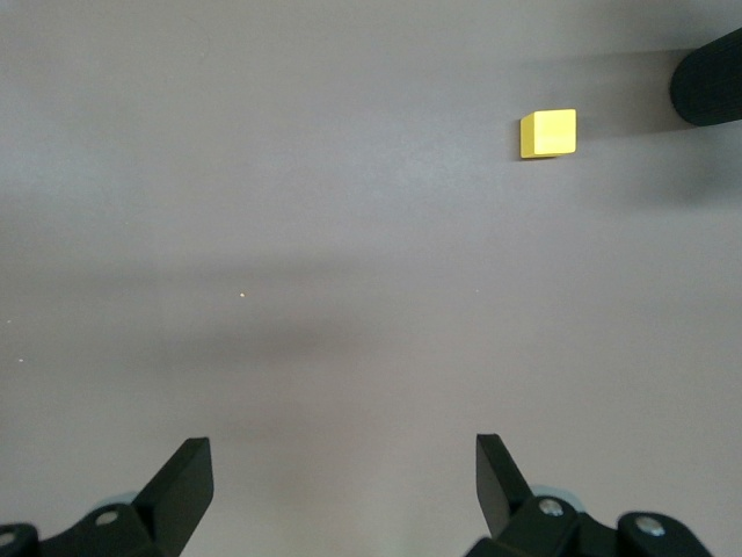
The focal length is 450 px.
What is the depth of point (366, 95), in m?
0.557
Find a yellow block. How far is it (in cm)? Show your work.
Position in the image: (547, 130)
Opposite edges: (521, 134), (575, 134)
Span in the image = 575 - 521 = 54 px
Actual span ~ 6.2 cm
Depth = focal length * actual span / span in the image = 450 * 6.2 / 54 = 51.7 cm
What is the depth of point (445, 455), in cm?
63.5
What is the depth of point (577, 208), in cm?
58.4
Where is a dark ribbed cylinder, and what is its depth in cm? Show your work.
Position in the image: (707, 80)
Opposite edges: (706, 45), (706, 124)
Span in the image = 124 - 45 = 79 px
Actual span ~ 8.9 cm
Depth = focal length * actual span / span in the image = 450 * 8.9 / 79 = 50.7 cm
